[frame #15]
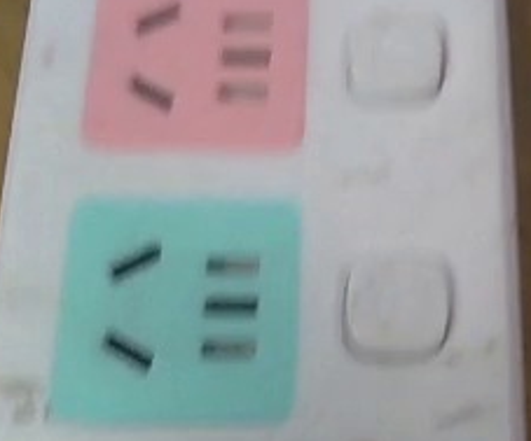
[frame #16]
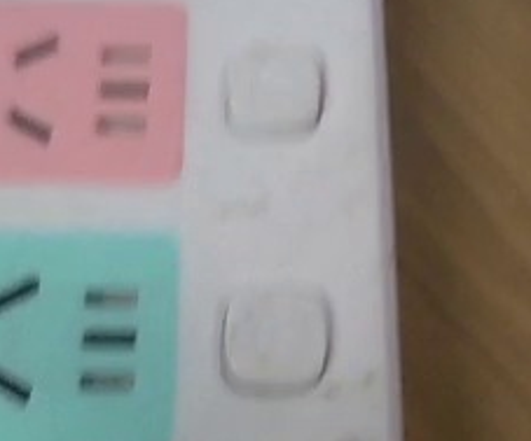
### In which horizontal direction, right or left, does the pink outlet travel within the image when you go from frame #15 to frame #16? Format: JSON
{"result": "left"}

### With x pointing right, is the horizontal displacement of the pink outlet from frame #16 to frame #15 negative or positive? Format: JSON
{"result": "positive"}

